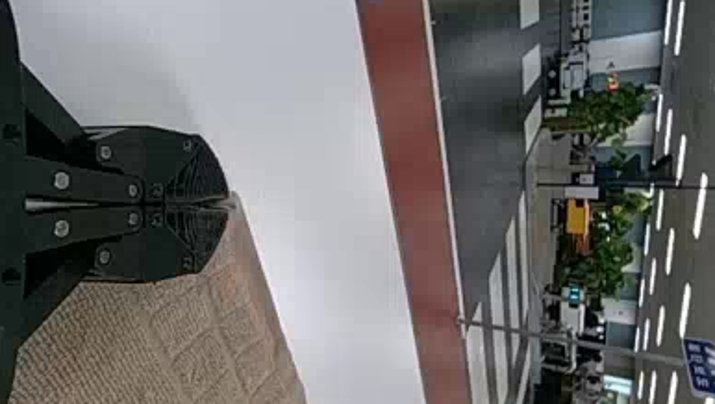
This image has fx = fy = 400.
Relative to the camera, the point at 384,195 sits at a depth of 0.4 meters.
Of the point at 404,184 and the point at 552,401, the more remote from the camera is the point at 552,401.
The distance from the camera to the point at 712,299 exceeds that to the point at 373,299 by 5.7 meters.
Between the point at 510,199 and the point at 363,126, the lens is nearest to the point at 363,126.
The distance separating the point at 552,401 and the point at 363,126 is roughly 9.3 meters.
